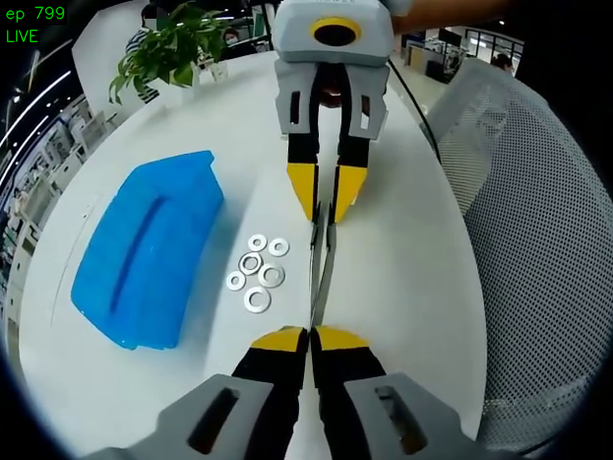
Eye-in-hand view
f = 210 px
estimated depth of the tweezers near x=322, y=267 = 14.9 cm.
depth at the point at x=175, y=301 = 12.4 cm.
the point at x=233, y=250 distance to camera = 16.3 cm.
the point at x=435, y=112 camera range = 23.9 cm.
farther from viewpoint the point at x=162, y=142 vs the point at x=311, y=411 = The point at x=162, y=142.
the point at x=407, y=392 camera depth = 4.3 cm.
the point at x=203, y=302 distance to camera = 13.8 cm.
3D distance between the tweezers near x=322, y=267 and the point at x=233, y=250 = 7.3 cm.
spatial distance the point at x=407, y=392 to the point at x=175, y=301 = 15.0 cm.
